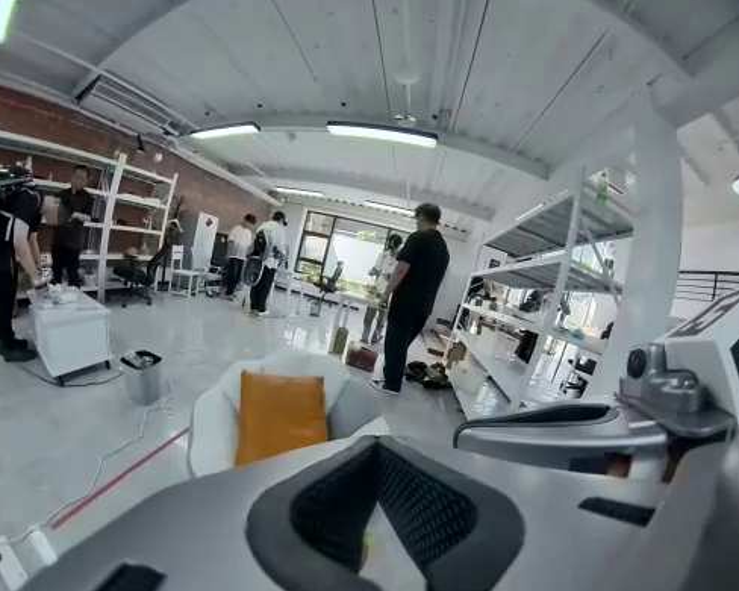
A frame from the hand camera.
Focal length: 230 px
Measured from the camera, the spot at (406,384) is 7.7 ft away.
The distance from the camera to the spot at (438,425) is 5.4 ft.
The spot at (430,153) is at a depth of 9.5 ft.
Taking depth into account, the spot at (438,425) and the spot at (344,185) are 14.3 ft apart.
